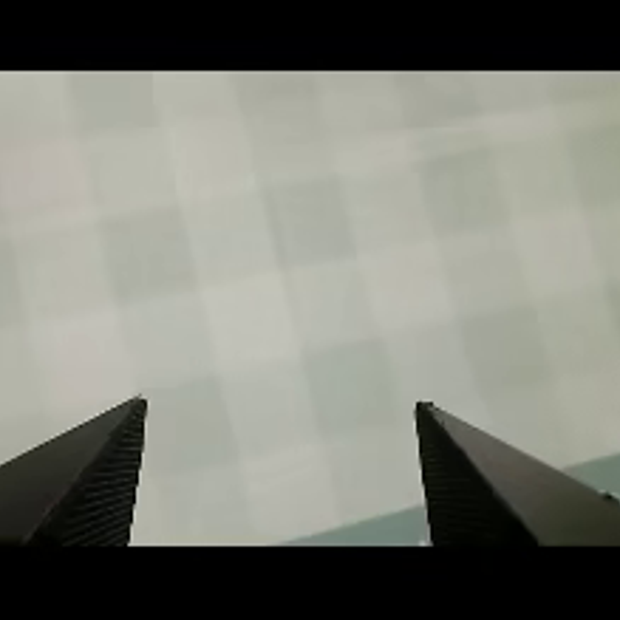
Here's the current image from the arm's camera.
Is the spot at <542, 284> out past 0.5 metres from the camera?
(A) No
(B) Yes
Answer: (A) No
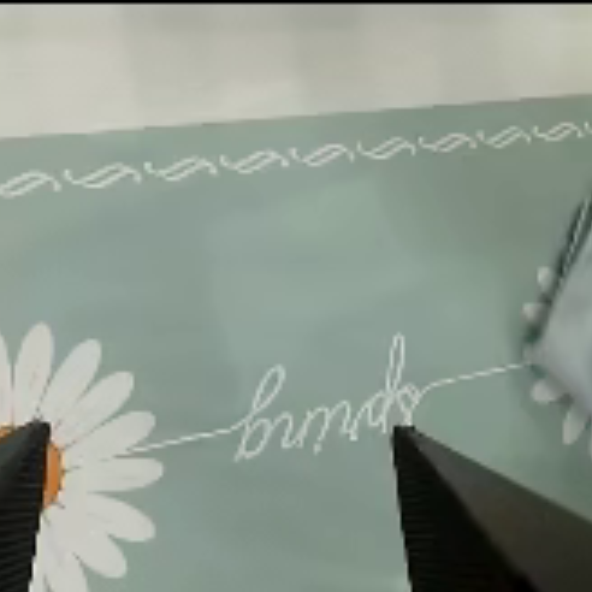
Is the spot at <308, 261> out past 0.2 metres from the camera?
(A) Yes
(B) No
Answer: (A) Yes
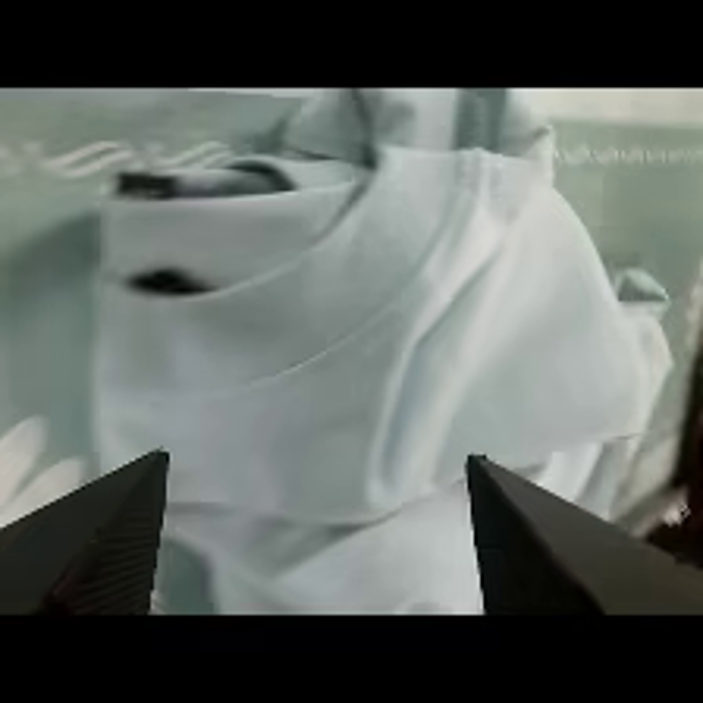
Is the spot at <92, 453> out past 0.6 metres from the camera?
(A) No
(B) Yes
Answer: (A) No
